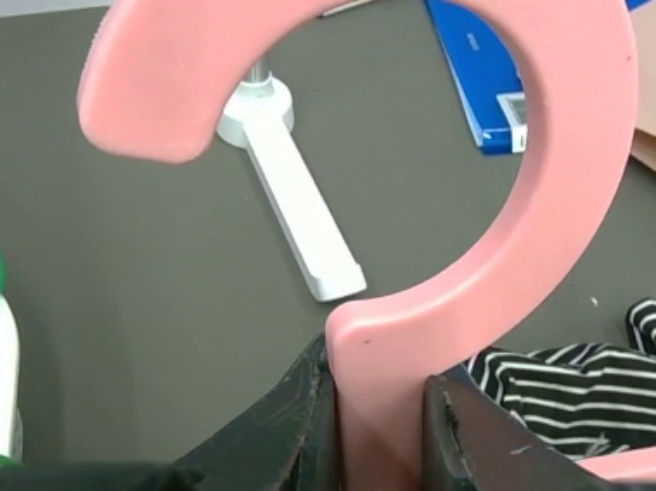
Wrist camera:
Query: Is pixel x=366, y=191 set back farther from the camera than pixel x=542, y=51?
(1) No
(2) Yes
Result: (2)
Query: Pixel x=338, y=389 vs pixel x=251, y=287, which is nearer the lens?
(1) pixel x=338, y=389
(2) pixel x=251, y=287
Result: (1)
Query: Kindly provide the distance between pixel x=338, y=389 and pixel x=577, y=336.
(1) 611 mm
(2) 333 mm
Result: (2)
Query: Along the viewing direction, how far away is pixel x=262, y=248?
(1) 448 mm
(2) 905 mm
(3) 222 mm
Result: (1)
